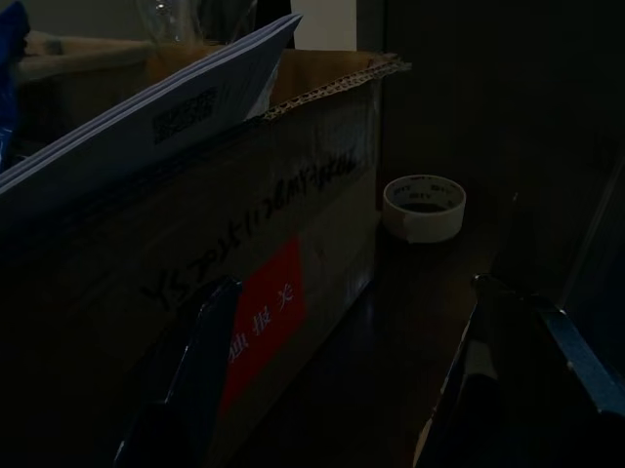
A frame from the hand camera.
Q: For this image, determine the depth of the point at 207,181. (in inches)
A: 5.6
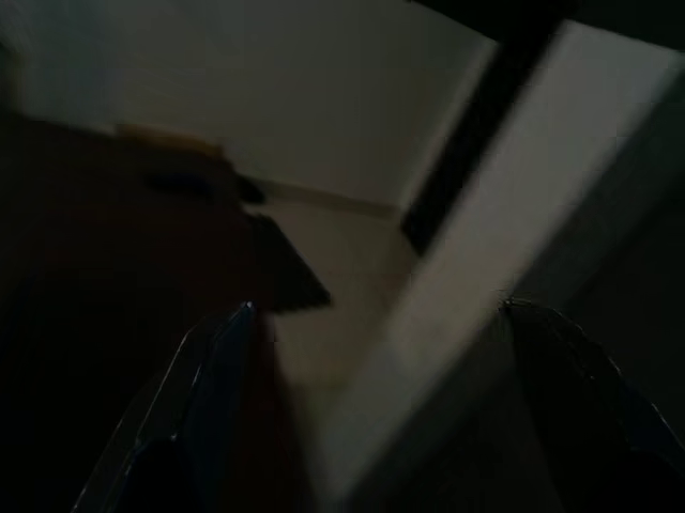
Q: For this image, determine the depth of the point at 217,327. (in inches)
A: 3.5
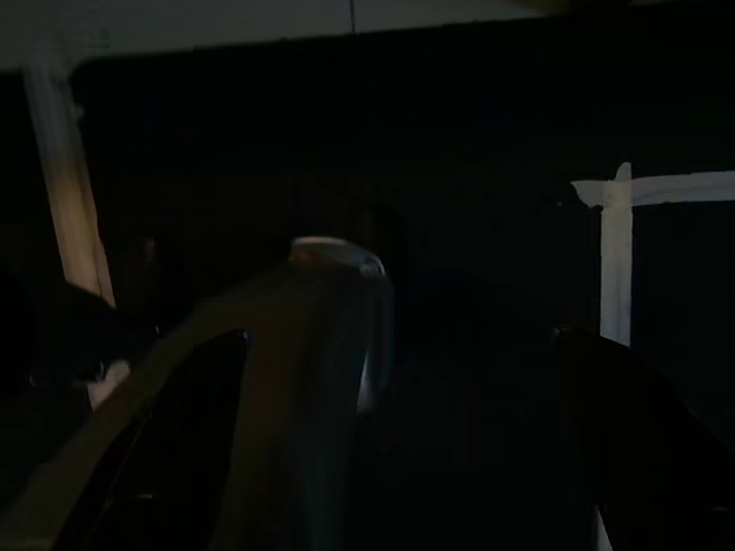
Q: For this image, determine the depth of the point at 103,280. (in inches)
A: 24.7
